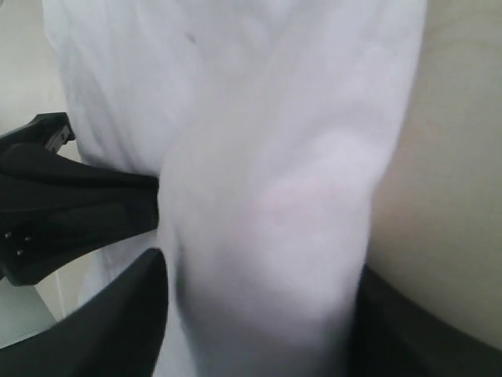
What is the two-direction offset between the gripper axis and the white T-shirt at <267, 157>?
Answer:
0.2 inches right / 1.6 inches up.
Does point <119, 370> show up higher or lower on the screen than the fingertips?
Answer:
Lower.
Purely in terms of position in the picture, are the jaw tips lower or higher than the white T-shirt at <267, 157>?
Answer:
Lower.
